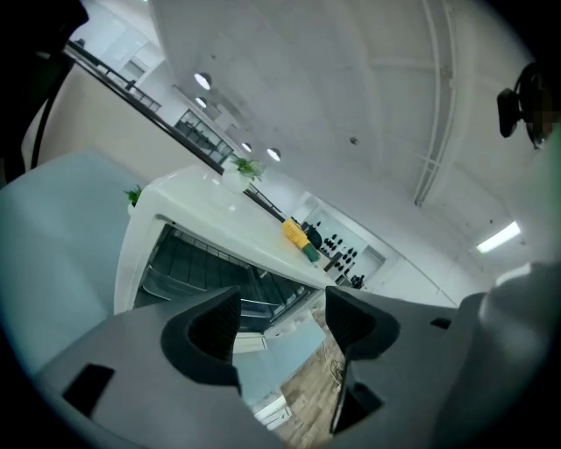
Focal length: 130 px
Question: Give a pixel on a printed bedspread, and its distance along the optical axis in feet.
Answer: I can't see the printed bedspread here.

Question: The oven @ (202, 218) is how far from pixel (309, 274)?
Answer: 0.6 feet.

